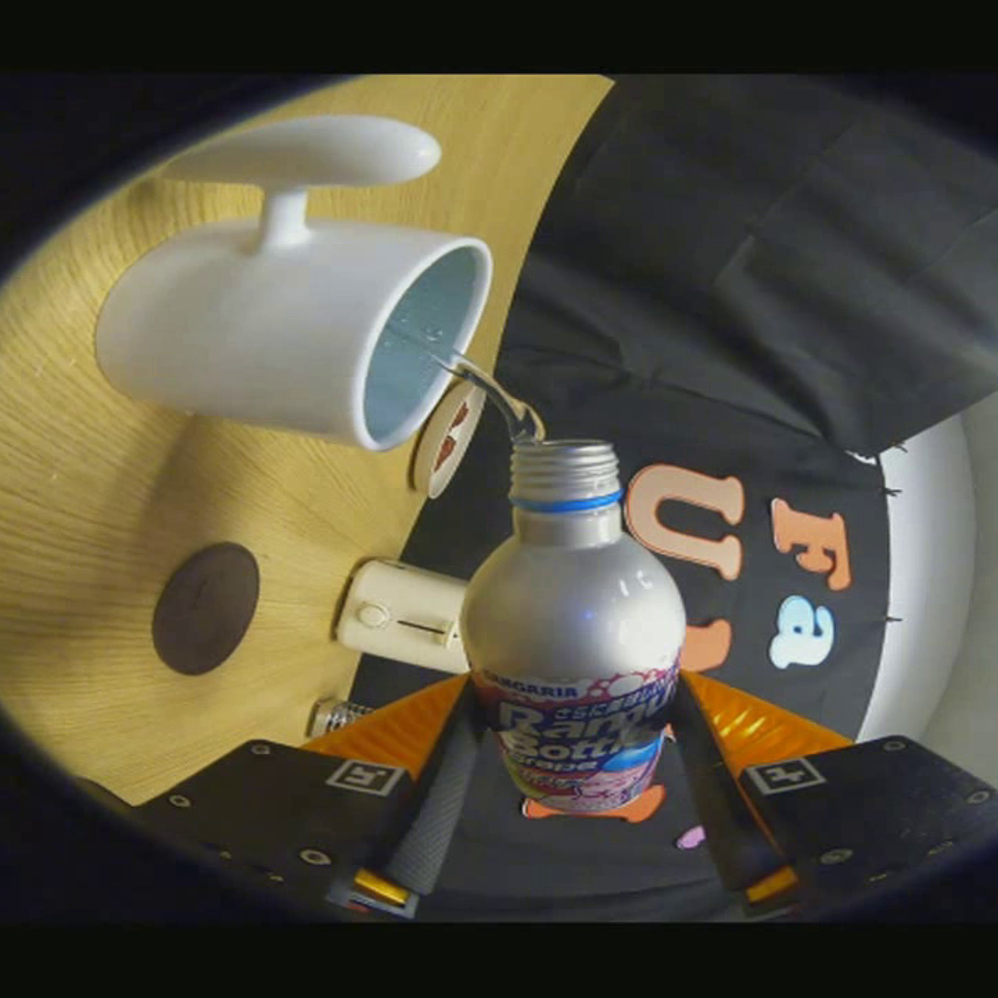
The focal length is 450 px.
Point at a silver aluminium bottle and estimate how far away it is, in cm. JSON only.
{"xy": [574, 618], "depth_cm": 10.3}
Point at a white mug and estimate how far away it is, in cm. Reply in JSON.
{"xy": [272, 320], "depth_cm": 5.8}
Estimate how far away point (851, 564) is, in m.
1.028
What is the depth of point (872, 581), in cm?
103.2
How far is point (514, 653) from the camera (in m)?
0.106
